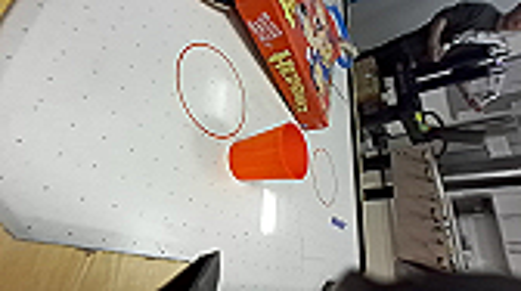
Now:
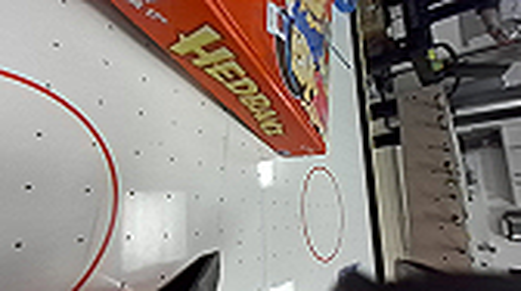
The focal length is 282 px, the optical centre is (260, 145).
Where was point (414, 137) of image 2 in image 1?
[404, 188]
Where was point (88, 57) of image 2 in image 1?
[239, 56]
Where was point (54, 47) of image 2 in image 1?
[232, 51]
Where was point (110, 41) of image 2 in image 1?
[245, 53]
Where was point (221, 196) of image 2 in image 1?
hidden
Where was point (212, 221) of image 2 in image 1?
hidden
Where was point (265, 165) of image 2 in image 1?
hidden
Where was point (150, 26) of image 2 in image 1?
[263, 48]
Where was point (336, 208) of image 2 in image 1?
[332, 180]
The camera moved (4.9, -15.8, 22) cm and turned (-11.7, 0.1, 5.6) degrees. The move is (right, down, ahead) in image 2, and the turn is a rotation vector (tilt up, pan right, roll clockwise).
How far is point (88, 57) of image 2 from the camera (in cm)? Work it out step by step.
Same point in image 1: (239, 56)
Lens distortion: small
Corrected for the turn = (239, 56) rotated by (11.7, -0.1, -5.6) degrees = (224, -10)
Shift in x = 224 - 88 = 136 px
Pixels from centre = 224 - 260 = -36 px
Depth = (focal length * move right - pixels from centre * move ahead) / shift = (282 * 4.9 - (-36) * 22) / 136 = (1381.8 - (-792)) / 136 = 2173.8 / 136 = 16.0 cm
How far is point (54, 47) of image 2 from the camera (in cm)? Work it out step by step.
Same point in image 1: (232, 51)
Lens distortion: small
Corrected for the turn = (232, 51) rotated by (11.7, -0.1, -5.6) degrees = (216, -15)
Shift in x = 216 - 54 = 162 px
Pixels from centre = 216 - 260 = -44 px
Depth = (focal length * move right - pixels from centre * move ahead) / shift = (282 * 4.9 - (-44) * 22) / 162 = (1381.8 - (-968)) / 162 = 2349.8 / 162 = 14.5 cm
